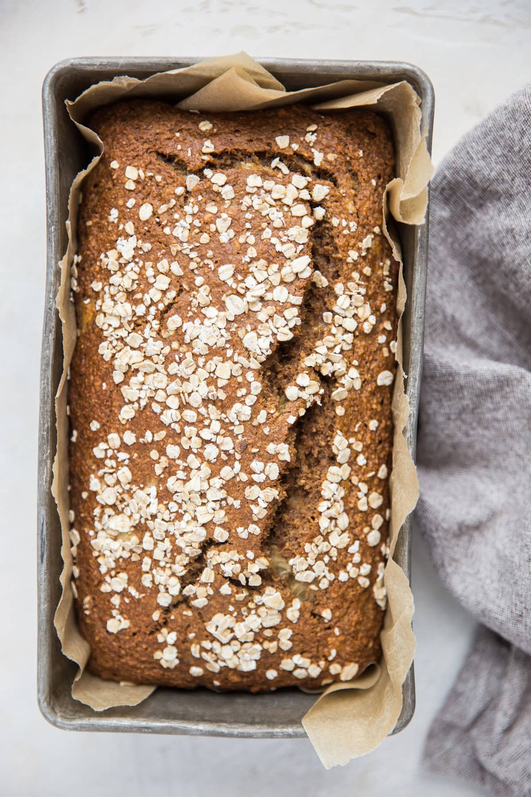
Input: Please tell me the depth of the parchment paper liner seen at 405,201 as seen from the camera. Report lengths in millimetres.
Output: 356 mm.
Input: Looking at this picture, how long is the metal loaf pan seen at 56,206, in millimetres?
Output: 232 mm.
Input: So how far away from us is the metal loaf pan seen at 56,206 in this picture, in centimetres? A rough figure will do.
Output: 35 cm.
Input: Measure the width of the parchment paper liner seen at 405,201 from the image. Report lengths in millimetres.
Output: 119 mm.
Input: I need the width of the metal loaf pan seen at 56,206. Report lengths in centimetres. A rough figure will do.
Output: 13 cm.
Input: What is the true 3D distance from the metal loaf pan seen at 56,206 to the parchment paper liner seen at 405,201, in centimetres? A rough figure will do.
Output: 12 cm.
